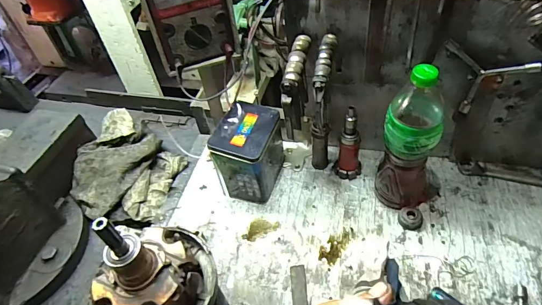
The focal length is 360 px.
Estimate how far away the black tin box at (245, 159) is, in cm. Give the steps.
Edges: (245, 101), (245, 200)
Physical span ≈ 18.1 cm
Span in the image = 200 − 101 = 99 px
Depth = focal length × physical span ÷ span in the image = 360 × 18.1 ÷ 99 = 65.8 cm
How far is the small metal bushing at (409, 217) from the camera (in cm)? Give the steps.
Edges: (397, 219), (423, 219)
Physical span ≈ 4.3 cm
Span in the image = 423 − 397 = 26 px
Depth = focal length × physical span ÷ span in the image = 360 × 4.3 ÷ 26 = 59.5 cm
